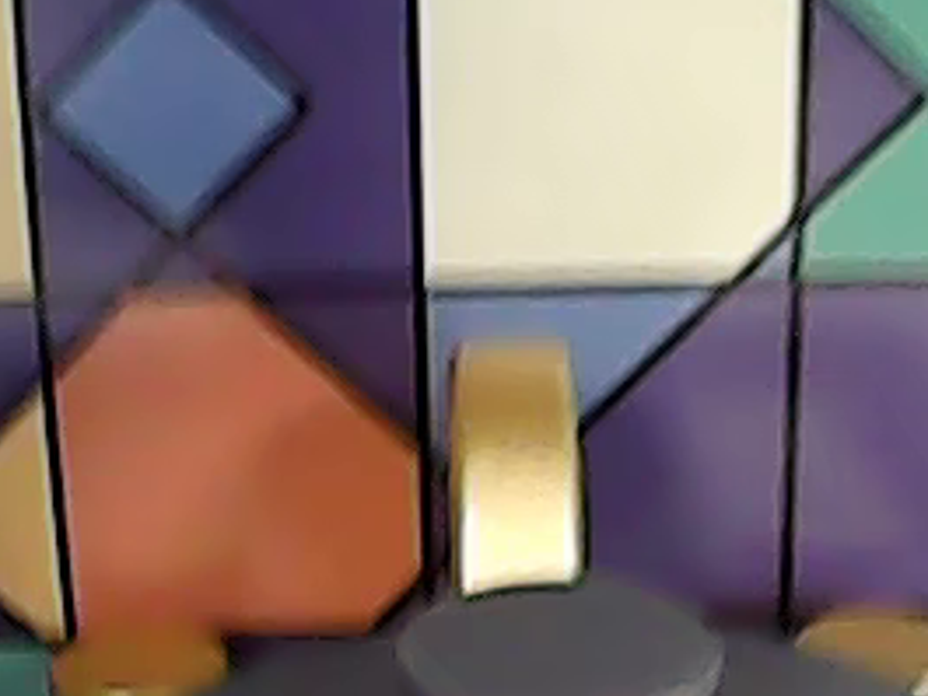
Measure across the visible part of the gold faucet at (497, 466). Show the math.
Real size ≈ 1.6 cm
Edge pixels: (446, 468), (582, 464)
Size in the image = √((582 - 446)² + (468 - 464)²) = 136 px
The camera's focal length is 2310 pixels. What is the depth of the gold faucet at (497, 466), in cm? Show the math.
Distance = focal length × real size / size in the image = 2310 × 1.6 / 136 = 27.2 cm
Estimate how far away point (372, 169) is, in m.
0.326
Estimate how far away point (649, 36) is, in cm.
32.1
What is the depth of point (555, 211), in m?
0.331
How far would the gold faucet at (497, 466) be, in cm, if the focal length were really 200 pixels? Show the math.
Distance = focal length × real size / size in the image = 200 × 1.6 / 136 = 2.4 cm
